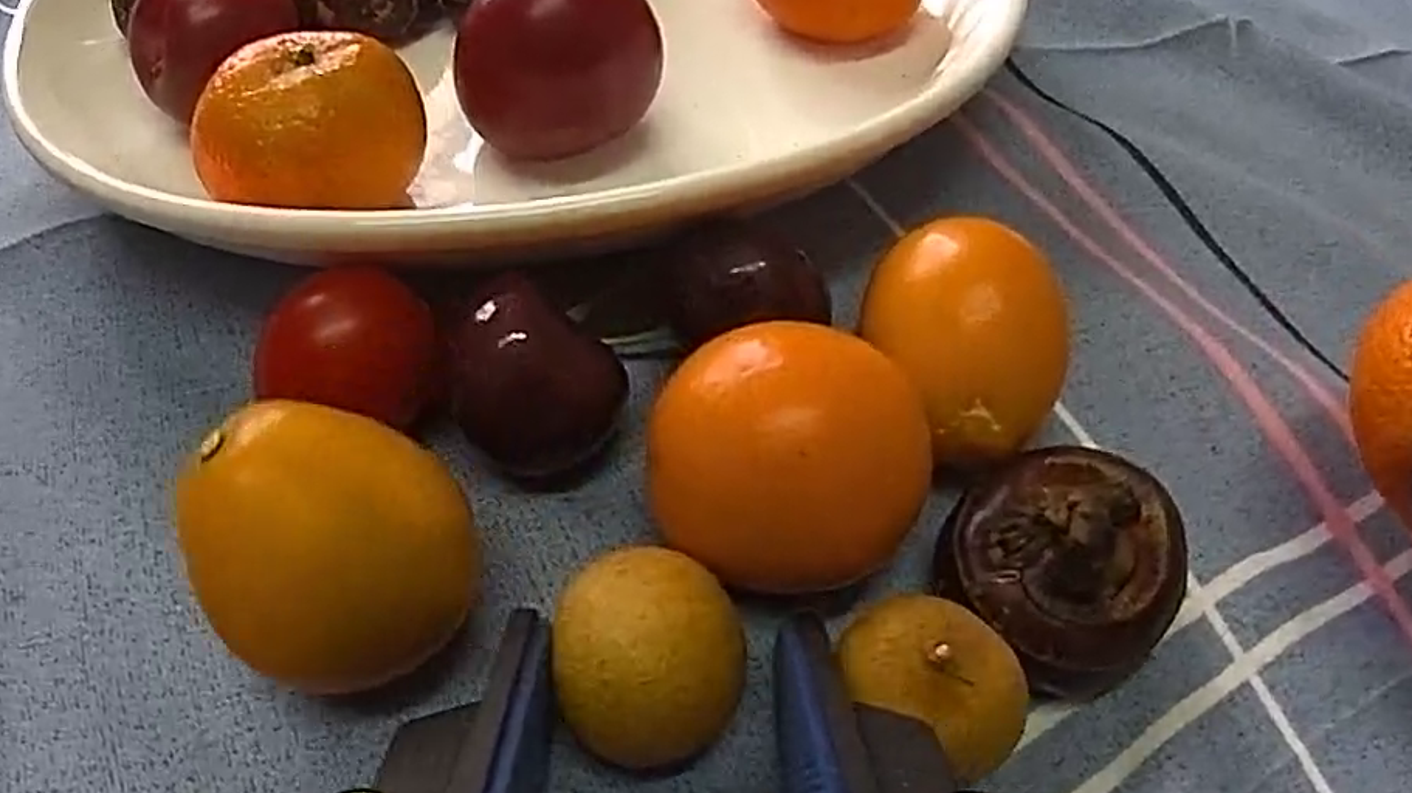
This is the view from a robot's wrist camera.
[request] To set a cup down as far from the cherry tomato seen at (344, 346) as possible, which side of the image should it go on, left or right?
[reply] Right
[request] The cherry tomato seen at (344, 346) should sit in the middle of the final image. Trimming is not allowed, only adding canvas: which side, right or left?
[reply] Left
